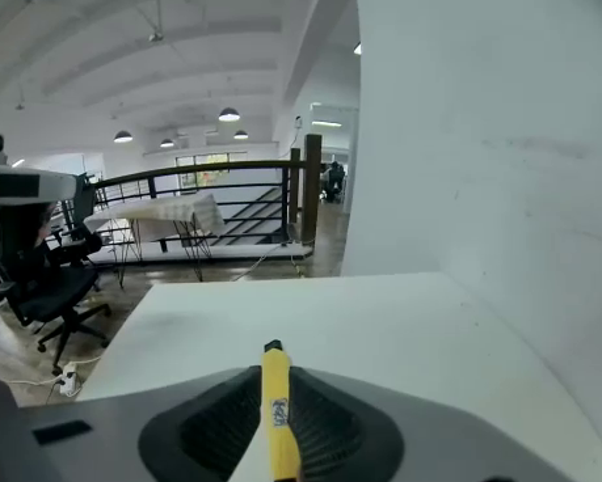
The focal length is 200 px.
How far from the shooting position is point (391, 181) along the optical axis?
619 millimetres

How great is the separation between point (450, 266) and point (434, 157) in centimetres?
25.9

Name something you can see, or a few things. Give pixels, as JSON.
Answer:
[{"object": "office chair", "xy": [49, 288]}, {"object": "knife", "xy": [276, 414]}]

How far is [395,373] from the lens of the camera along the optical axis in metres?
0.18

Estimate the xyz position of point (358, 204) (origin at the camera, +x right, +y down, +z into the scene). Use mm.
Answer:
(245, -155, 844)

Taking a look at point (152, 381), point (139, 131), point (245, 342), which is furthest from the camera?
point (139, 131)

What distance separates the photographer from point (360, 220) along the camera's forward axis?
0.84 metres

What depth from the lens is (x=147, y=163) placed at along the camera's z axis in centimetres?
497.5

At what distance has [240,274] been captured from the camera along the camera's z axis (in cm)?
194.0

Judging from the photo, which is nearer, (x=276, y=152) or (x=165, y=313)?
(x=165, y=313)

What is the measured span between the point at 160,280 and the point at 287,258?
4.669ft

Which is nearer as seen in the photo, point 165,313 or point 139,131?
point 165,313

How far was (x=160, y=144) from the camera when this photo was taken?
4.73 metres

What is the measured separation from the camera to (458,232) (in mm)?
380

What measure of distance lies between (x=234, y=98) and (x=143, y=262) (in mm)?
4740

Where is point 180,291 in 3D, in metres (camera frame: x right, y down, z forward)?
(-0.209, 0.084, 0.297)

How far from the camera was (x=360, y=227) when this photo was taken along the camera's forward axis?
83.8 cm

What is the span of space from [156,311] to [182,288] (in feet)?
0.22
